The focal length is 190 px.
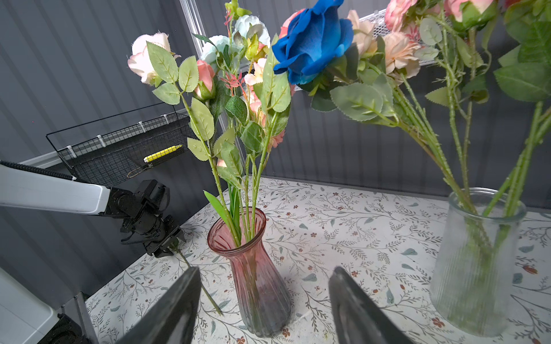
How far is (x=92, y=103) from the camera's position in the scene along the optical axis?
0.59 meters

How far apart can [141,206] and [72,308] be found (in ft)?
1.23

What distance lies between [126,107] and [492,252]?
0.91 meters

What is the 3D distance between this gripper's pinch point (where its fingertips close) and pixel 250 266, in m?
0.23

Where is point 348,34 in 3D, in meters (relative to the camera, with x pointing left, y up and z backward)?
(-0.071, 0.107, -0.165)

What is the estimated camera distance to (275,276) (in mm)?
344

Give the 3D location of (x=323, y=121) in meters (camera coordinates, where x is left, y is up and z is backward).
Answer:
(-0.206, 0.152, -0.682)

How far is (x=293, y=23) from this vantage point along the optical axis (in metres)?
0.18

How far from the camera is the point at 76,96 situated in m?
0.56

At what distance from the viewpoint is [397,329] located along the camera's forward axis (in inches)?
2.44

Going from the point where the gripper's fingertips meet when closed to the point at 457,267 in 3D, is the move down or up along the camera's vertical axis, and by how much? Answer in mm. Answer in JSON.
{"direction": "down", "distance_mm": 85}

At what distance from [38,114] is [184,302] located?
0.74m

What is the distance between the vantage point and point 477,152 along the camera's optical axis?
1.571 feet

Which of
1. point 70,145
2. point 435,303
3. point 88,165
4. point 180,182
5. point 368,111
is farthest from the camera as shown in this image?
point 180,182

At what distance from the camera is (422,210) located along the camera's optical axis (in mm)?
514

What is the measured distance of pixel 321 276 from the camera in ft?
1.42

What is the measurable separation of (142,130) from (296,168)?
0.61m

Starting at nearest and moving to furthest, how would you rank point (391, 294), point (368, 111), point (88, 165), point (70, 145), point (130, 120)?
point (368, 111) → point (391, 294) → point (70, 145) → point (88, 165) → point (130, 120)

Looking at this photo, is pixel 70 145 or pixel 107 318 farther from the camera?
pixel 70 145

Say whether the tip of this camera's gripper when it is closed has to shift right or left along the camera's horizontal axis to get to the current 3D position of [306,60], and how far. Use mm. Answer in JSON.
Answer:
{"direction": "right", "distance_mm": 37}

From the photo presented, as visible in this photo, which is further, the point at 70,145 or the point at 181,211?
the point at 181,211

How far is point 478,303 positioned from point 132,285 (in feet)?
2.49

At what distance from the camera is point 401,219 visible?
1.667ft

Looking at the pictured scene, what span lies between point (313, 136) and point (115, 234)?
76.8 centimetres

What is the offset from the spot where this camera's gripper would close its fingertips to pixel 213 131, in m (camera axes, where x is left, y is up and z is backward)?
(0.085, 0.105, -0.222)

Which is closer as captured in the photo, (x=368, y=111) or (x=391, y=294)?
(x=368, y=111)

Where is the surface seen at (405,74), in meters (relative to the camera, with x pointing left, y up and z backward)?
(-0.224, 0.139, -0.306)
